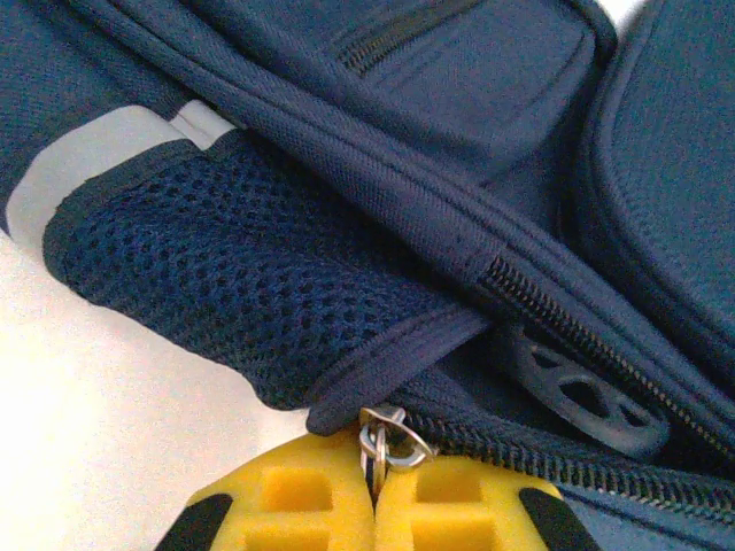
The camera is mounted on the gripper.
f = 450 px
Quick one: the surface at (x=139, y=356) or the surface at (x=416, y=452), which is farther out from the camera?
The surface at (x=139, y=356).
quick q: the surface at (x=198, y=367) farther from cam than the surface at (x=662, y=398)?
Yep.
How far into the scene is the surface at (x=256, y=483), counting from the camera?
66 millimetres.
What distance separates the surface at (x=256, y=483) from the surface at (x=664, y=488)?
65 millimetres.
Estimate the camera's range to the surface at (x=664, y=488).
72 millimetres.
